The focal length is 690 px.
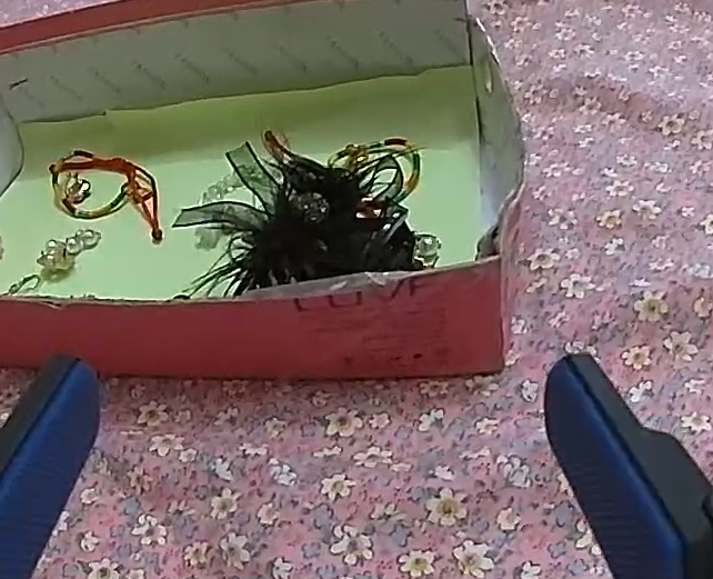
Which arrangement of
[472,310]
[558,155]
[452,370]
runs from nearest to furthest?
[472,310] → [452,370] → [558,155]

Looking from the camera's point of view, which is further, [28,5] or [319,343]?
[28,5]

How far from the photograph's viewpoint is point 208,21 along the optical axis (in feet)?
0.991

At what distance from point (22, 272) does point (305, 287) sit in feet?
0.587

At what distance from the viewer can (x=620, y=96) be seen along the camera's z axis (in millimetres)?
298

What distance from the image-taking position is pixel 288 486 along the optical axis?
20.4 cm

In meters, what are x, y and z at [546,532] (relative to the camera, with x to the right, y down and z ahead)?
(0.054, 0.070, 0.180)

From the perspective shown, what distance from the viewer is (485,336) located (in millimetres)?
211

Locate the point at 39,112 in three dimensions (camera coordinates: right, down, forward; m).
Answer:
(-0.183, -0.098, 0.354)

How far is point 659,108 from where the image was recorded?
283mm

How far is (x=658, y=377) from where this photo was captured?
0.203m

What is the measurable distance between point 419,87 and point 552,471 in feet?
0.647

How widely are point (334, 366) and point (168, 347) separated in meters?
0.056

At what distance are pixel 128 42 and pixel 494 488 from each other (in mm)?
268

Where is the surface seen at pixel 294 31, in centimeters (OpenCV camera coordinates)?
(-2.9, -12.0, 30.3)

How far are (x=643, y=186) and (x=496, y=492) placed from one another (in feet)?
0.466

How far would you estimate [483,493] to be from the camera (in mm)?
192

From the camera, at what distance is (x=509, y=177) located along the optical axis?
0.828 feet

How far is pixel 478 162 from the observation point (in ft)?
0.983

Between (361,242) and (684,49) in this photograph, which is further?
(684,49)

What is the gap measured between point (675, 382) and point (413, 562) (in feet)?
0.318

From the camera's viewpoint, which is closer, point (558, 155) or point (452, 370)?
point (452, 370)

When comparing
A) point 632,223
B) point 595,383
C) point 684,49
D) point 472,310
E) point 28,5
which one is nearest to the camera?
point 595,383
